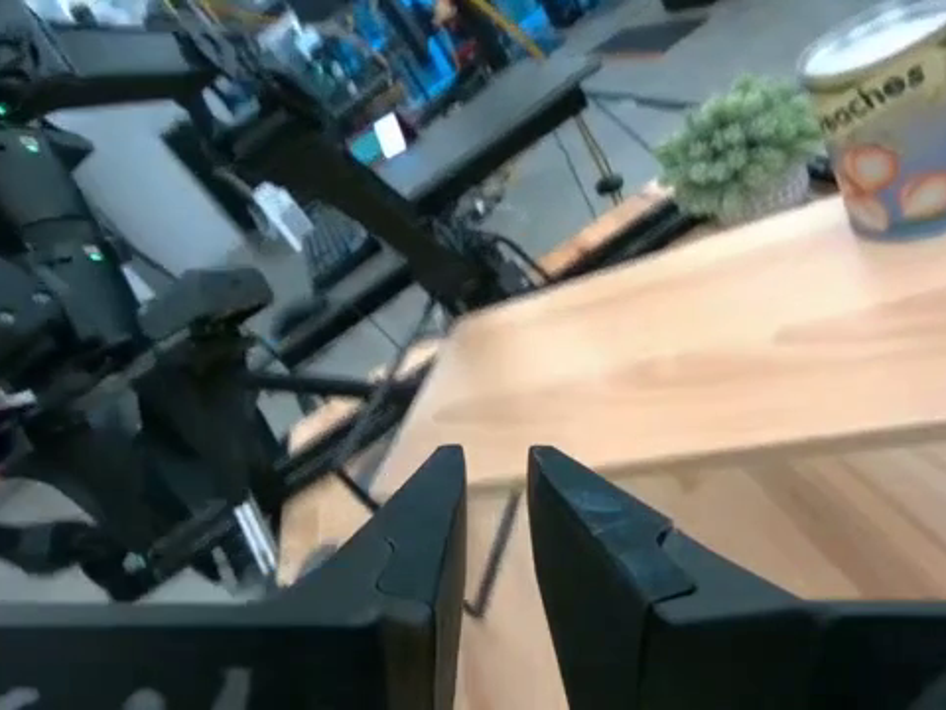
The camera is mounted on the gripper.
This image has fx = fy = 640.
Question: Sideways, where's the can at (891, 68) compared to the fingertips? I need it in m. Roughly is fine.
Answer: right: 0.19m

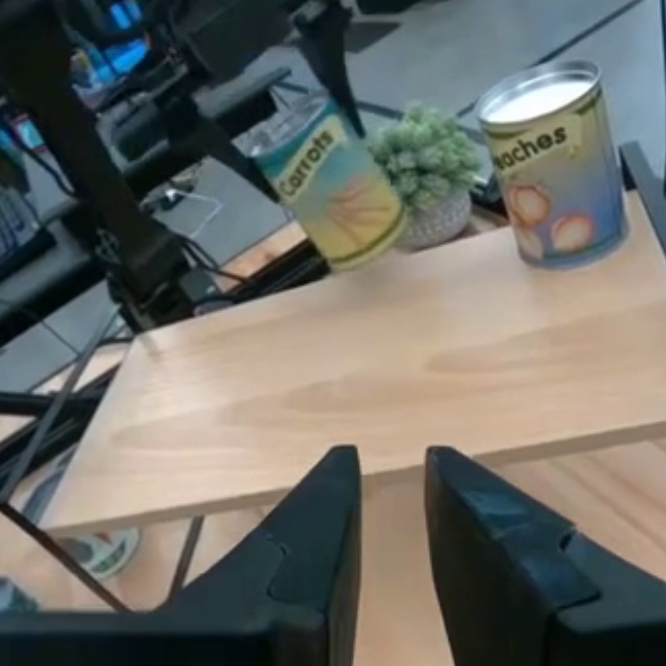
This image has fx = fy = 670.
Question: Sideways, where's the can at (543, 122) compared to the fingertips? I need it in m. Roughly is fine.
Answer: right: 0.09m

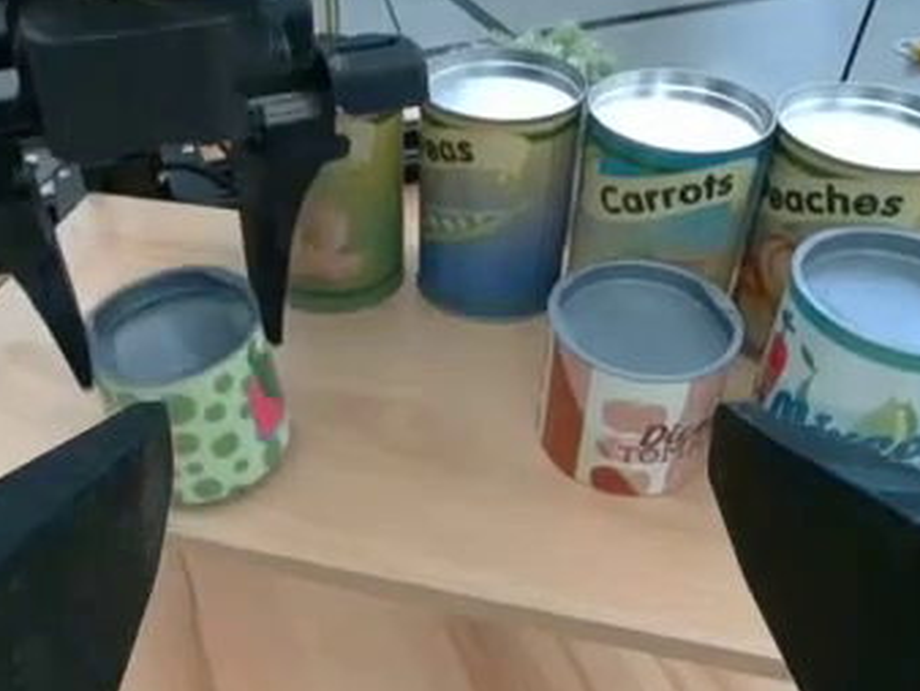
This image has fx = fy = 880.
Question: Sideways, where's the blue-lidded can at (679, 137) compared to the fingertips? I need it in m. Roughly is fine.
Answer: right: 0.10m

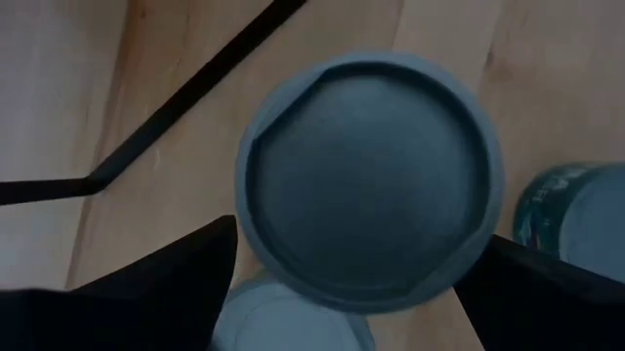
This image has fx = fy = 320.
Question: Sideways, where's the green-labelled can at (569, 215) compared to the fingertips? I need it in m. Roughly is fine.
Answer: right: 0.09m

